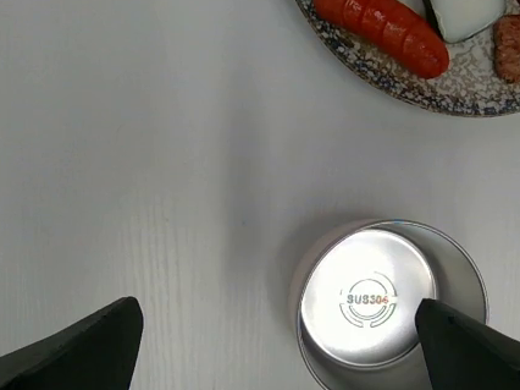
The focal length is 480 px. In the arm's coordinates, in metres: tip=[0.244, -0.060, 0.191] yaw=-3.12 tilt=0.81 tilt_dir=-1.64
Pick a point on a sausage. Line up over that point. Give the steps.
Sausage: pixel (355, 6)
Going straight down, the gripper lands at: (261, 262)
Gap right in the picture: about 0.054 m
Gap up in the picture: about 0.159 m
Picture right, in the arm's axes = (cos(yaw), sin(yaw)) = (cos(-3.12), sin(-3.12)) = (-1.000, -0.022)
Picture up, in the arm's axes = (-sin(yaw), cos(yaw)) = (0.022, -1.000)
Move = gap right * picture right + gap up * picture up = 0.054 * (-1.000, -0.022) + 0.159 * (0.022, -1.000) = (-0.051, -0.160) m
New position = tip + move = (0.244, -0.060) + (-0.051, -0.160) = (0.193, -0.220) m
Distance to move = sqrt((-0.051)^2 + (-0.160)^2) = 0.168 m
Lined up before moving (within 0.02 m)? 0.168 >= 0.02, so no
